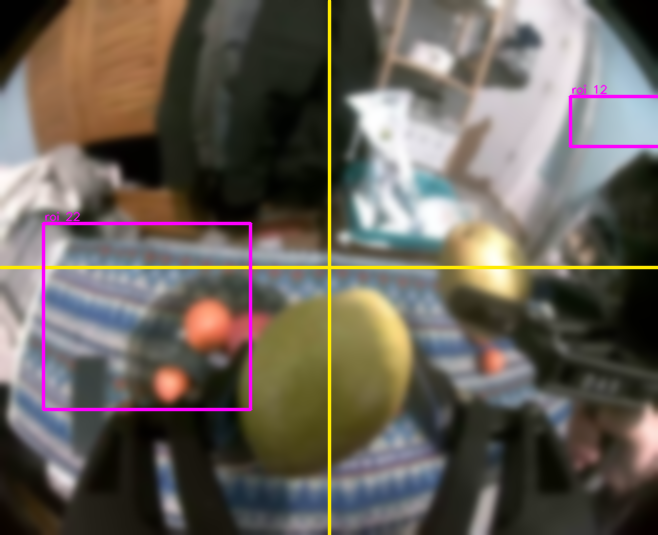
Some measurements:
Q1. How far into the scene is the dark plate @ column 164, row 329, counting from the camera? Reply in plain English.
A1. The camera is 28.9 centimeters from the dark plate @ column 164, row 329.

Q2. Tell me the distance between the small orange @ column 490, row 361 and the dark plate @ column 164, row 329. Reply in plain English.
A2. Estimated: 50.3 centimeters.

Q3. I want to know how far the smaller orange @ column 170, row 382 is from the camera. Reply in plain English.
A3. 23.1 centimeters.

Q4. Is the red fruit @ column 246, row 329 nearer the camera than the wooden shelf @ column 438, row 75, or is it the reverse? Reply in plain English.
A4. The red fruit is in front.

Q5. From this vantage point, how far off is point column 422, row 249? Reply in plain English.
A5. Close to 56.9 centimeters.

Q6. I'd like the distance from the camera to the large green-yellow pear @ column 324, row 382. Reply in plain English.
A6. 6.8 centimeters from the camera.

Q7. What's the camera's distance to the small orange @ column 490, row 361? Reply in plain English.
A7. Estimated at 34.0 centimeters.

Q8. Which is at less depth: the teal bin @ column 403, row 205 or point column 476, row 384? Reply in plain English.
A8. The nearer one is point column 476, row 384.

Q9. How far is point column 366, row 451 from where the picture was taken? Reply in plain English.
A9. About 24.4 centimeters from the camera.

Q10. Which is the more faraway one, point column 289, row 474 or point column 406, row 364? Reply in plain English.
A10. Point column 406, row 364, by depth.

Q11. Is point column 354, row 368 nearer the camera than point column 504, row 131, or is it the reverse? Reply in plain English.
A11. Point column 354, row 368, I think.

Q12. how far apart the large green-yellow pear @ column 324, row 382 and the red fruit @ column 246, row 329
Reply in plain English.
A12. Best guess: 21.1 centimeters.

